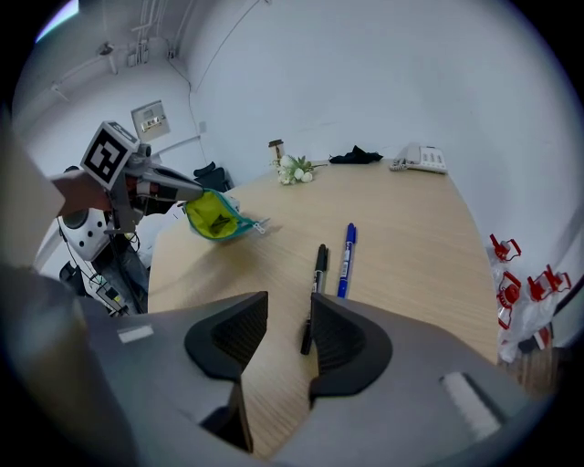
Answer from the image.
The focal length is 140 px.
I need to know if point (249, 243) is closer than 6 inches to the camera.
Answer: no
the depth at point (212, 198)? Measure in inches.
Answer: 9.1 inches
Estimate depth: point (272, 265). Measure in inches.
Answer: 8.2 inches
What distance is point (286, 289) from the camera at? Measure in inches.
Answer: 6.6 inches
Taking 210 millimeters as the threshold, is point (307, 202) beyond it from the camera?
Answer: yes
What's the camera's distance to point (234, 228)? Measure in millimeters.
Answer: 252 millimeters
